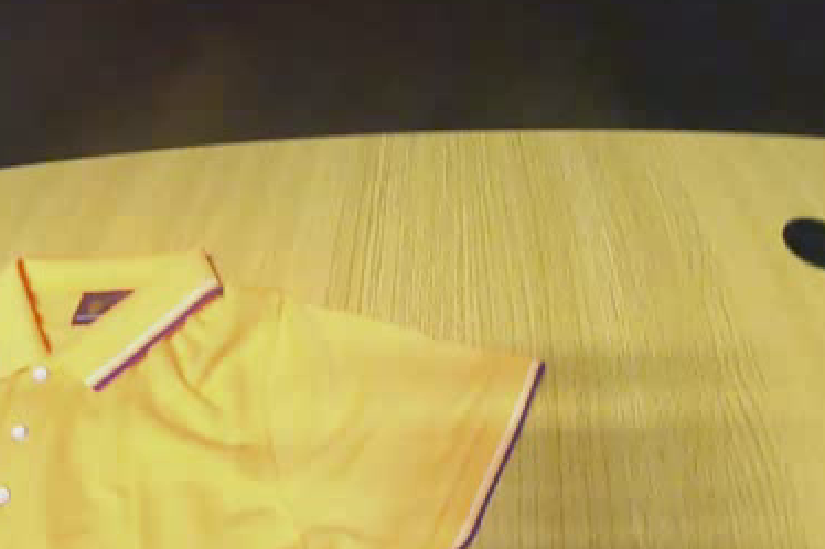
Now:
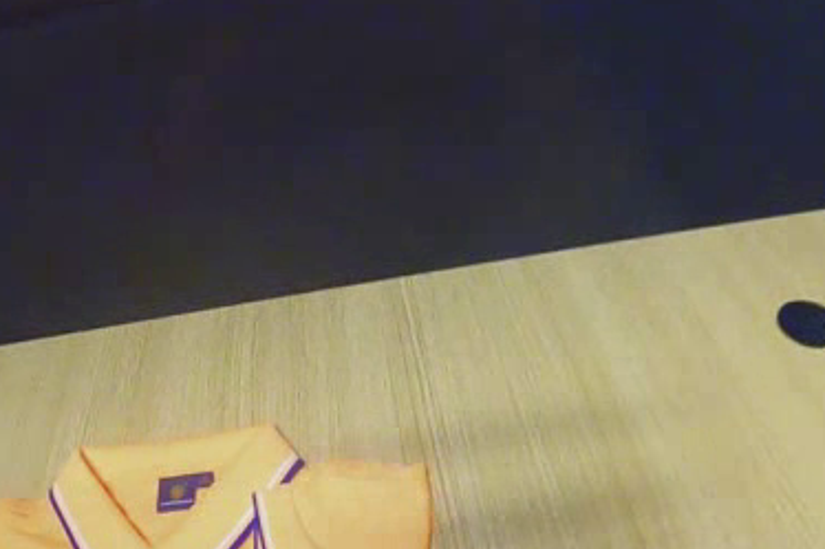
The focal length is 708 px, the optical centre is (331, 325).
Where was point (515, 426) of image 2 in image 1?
[448, 285]
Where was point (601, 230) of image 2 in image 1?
[600, 112]
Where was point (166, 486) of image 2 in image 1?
[87, 300]
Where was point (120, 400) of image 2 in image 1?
[75, 222]
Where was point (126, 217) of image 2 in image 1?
[108, 48]
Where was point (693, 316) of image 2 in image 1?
[687, 214]
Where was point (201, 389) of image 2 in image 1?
[153, 216]
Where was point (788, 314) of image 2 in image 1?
[796, 230]
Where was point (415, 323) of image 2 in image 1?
[380, 178]
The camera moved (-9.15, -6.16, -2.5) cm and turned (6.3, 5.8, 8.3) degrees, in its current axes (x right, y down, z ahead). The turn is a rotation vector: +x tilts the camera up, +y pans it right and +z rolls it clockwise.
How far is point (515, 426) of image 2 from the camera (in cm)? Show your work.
Same point in image 1: (448, 285)
Lens distortion: too large to triangulate
Depth ≈ 43.7 cm
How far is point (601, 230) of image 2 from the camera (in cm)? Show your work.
Same point in image 1: (600, 112)
Lens distortion: too large to triangulate
Depth ≈ 53.7 cm
